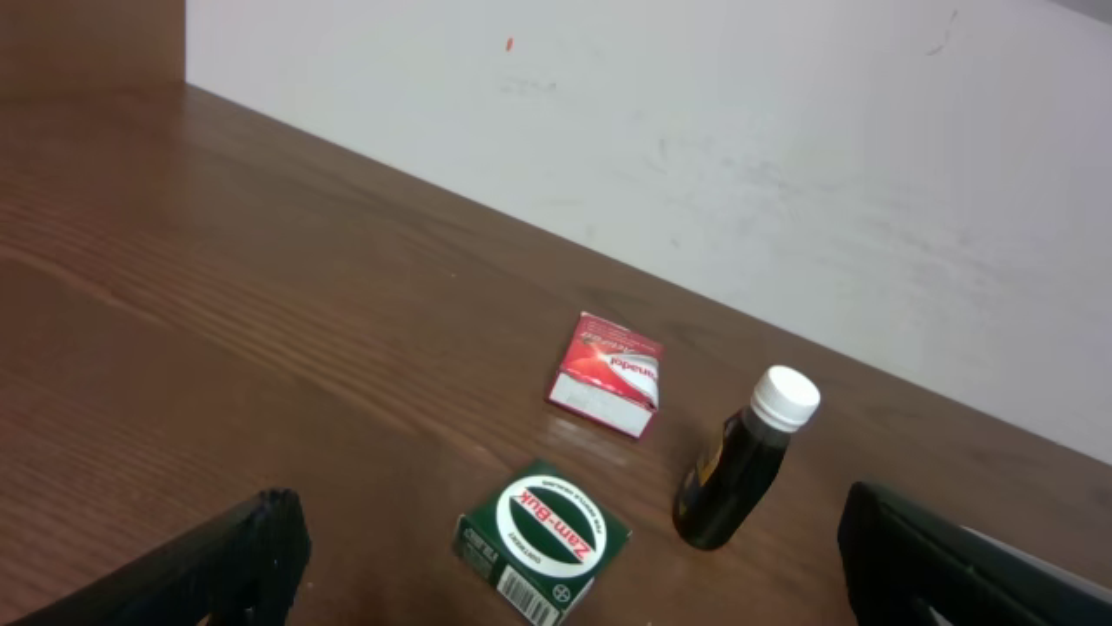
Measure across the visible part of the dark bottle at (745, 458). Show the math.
True size ≈ 3.3 cm
Edge pixels: (720, 440), (773, 479)
Size in the image = √((773 − 720)² + (479 − 440)²) = 66 px
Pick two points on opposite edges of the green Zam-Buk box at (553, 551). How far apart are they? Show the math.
True size ≈ 5.9 cm
Edge pixels: (494, 496), (589, 585)
Size in the image = √((589 − 494)² + (585 − 496)²) = 130 px
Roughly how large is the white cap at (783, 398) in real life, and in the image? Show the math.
True size ≈ 2.8 cm
Edge pixels: (758, 383), (810, 414)
Size in the image = √((810 − 758)² + (414 − 383)²) = 61 px
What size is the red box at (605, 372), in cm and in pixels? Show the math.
True size ≈ 6.5 cm
Edge pixels: (565, 356), (657, 394)
Size in the image = √((657 − 565)² + (394 − 356)²) = 100 px
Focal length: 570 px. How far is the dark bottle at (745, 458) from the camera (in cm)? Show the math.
Distance = focal length × true size ÷ size in the image = 570 × 3.3 ÷ 66 = 28.5 cm
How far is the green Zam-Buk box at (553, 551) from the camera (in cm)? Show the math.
Distance = focal length × true size ÷ size in the image = 570 × 5.9 ÷ 130 = 25.9 cm
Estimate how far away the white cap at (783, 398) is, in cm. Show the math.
Distance = focal length × true size ÷ size in the image = 570 × 2.8 ÷ 61 = 26.2 cm
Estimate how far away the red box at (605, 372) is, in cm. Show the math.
Distance = focal length × true size ÷ size in the image = 570 × 6.5 ÷ 100 = 37.0 cm
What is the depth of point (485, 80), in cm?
55.1
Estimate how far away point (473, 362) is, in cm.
39.4
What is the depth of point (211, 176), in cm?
48.4
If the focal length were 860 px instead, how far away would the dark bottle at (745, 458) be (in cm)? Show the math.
Distance = focal length × true size ÷ size in the image = 860 × 3.3 ÷ 66 = 43.0 cm
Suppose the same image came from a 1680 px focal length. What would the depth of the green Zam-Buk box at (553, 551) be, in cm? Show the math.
Distance = focal length × true size ÷ size in the image = 1680 × 5.9 ÷ 130 = 76.2 cm
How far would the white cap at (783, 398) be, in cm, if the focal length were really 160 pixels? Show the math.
Distance = focal length × true size ÷ size in the image = 160 × 2.8 ÷ 61 = 7.3 cm
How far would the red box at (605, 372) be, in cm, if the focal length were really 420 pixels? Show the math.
Distance = focal length × true size ÷ size in the image = 420 × 6.5 ÷ 100 = 27.3 cm
